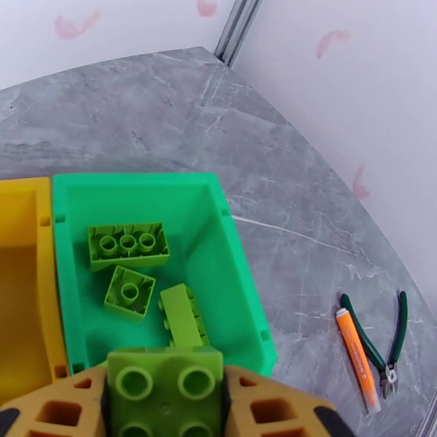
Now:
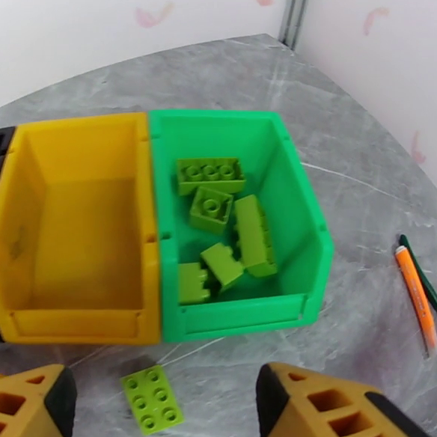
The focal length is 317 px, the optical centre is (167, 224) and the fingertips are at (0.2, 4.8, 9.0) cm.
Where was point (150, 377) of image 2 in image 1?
out of view
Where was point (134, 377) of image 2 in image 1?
out of view
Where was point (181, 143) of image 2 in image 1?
[92, 211]
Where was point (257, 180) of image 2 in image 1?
[183, 246]
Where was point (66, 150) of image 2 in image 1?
out of view
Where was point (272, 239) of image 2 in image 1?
[203, 325]
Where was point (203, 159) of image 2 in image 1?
[120, 225]
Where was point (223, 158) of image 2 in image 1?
[143, 223]
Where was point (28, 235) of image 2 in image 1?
out of view
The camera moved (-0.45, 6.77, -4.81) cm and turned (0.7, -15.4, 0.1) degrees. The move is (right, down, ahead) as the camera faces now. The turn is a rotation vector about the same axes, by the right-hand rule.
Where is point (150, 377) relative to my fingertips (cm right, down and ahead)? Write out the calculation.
Same point in image 1: out of view, so can't triangulate
Estimated depth ≈ 20.7 cm
Right of the camera ≈ -1.2 cm
Down from the camera ≈ 10.9 cm
From the fingertips = (right, down, depth) - fingertips = (-1.2, 10.9, 20.7) - (0.2, 4.8, 9.0) = (-1.4, 6.1, 11.7) cm
Would the fingertips close on that exact spot? no
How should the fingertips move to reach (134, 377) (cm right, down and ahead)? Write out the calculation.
Same point in image 1: out of view, so can't triangulate
Estimated depth ≈ 20.6 cm
Right of the camera ≈ -2.4 cm
Down from the camera ≈ 10.9 cm
From the fingertips = (right, down, depth) - fingertips = (-2.4, 10.9, 20.6) - (0.2, 4.8, 9.0) = (-2.6, 6.1, 11.6) cm
Would the fingertips close on that exact spot? no
